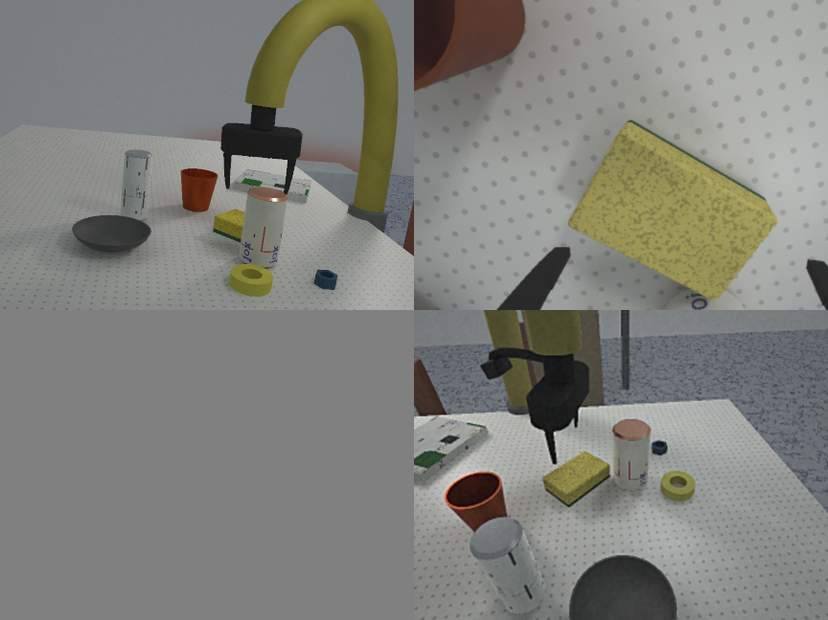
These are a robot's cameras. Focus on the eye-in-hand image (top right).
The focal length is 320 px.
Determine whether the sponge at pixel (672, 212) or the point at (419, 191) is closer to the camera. Should be the sponge at pixel (672, 212).
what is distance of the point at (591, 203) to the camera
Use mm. Close to 201 mm.
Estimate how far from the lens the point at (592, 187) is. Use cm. Looks like 19.7 cm.
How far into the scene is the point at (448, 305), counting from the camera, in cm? I'd say 28.6 cm.
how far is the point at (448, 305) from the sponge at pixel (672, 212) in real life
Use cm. Roughly 20.6 cm.
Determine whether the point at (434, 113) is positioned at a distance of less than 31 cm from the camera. yes
